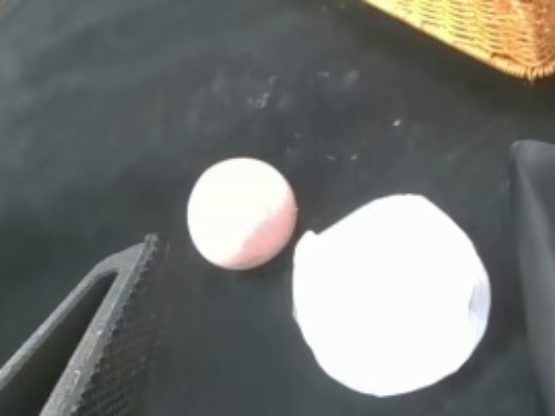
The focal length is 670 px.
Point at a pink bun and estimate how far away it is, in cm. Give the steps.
Pixel: (244, 200)
Opposite edges: (242, 159), (242, 268)
Size in pixels = 268 − 159 = 109 px
Physical size ≈ 6.7 cm
Distance from the camera = focal length × physical size / size in pixels = 670 × 6.7 / 109 = 41.2 cm
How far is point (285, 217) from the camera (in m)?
0.41
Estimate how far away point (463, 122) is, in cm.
42.8
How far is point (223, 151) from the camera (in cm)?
48.8
